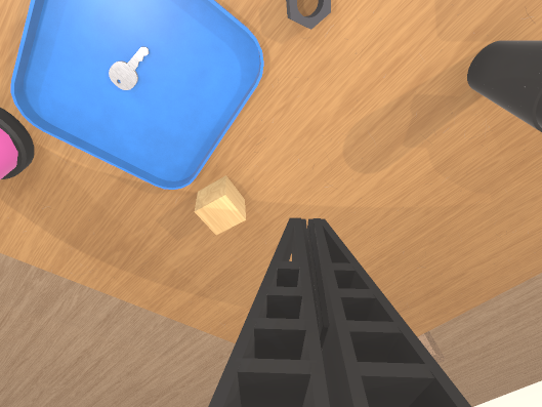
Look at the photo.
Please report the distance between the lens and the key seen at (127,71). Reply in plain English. Roughly 29.8 centimeters.
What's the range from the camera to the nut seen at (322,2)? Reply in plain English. I'd estimate 27.6 centimeters.
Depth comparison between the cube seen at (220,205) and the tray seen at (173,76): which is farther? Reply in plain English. It's the cube.
